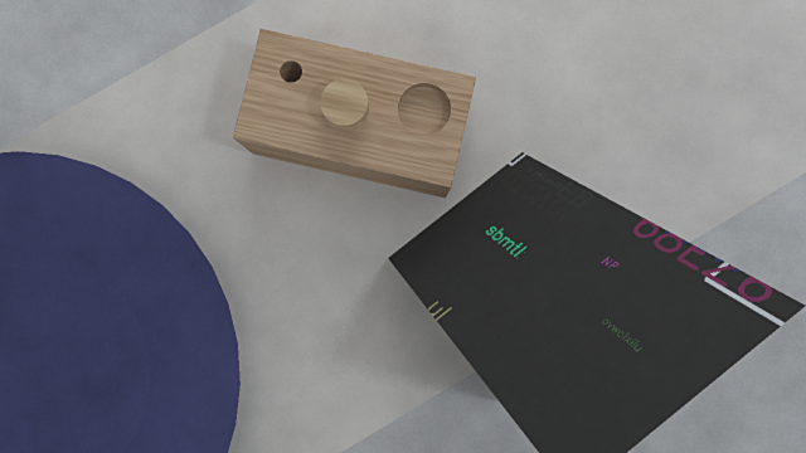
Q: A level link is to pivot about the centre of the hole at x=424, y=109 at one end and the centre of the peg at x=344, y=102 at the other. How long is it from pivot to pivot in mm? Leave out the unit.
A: 41
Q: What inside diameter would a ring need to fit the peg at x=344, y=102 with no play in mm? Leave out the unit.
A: 24
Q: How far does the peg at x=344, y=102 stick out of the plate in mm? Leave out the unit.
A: 14
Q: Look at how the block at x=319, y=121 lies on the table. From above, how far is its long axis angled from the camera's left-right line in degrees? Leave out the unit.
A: 13
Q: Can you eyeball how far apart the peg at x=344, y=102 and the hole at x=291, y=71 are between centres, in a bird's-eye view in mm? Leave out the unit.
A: 36
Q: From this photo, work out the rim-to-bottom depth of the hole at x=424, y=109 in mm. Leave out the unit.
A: 6
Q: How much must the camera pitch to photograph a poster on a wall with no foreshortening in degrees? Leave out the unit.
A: 86
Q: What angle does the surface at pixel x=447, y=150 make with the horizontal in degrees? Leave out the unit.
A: 0
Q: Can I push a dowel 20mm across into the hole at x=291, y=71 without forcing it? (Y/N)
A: N
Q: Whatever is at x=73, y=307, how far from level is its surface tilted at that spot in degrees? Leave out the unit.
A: 0
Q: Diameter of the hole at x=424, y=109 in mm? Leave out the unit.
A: 28
